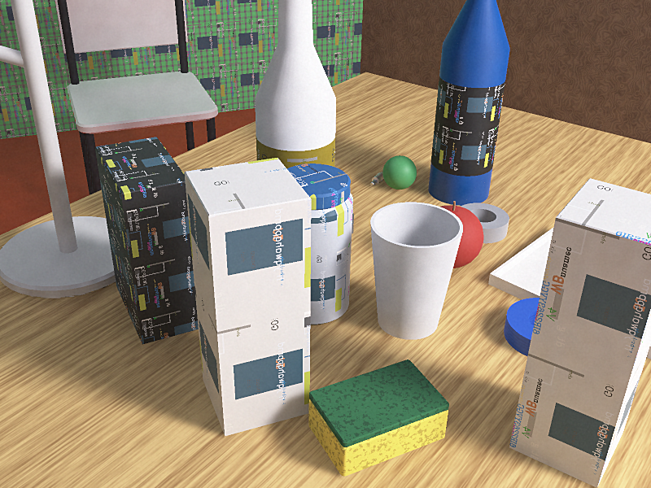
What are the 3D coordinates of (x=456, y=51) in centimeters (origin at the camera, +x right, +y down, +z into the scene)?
(14.6, -21.3, 83.2)

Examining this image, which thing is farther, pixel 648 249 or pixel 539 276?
pixel 539 276

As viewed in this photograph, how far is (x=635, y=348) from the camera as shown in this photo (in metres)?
0.483

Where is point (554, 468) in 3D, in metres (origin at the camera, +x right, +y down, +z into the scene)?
(0.172, 0.169, 0.565)

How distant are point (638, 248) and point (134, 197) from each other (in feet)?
1.243

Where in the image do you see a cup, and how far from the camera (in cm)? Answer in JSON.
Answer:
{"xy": [412, 267], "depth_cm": 64.2}

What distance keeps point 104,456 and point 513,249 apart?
0.486 m

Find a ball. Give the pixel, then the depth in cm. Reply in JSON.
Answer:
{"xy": [399, 172], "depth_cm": 92.6}

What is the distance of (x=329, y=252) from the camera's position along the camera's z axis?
2.184 ft

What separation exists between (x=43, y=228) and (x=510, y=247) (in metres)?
0.518

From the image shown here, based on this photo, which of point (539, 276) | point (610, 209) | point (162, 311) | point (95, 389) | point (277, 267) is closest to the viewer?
point (610, 209)

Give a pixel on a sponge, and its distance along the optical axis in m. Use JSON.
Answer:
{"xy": [377, 416], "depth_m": 0.558}

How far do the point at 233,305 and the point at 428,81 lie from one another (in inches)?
33.40

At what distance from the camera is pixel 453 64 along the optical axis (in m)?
0.841

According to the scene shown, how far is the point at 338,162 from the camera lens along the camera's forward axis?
1.021 meters

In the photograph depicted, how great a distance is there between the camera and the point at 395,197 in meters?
0.936

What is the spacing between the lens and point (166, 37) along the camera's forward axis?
2.621 meters

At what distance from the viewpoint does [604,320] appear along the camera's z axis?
487 millimetres

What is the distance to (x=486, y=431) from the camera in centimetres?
59.7

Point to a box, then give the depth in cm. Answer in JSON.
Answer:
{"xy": [149, 237], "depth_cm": 63.2}

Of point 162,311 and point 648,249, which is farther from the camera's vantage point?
point 162,311
